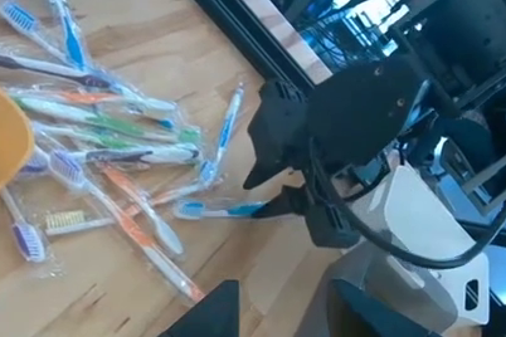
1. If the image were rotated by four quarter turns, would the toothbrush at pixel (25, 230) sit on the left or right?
left
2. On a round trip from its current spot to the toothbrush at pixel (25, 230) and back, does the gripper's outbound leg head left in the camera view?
yes
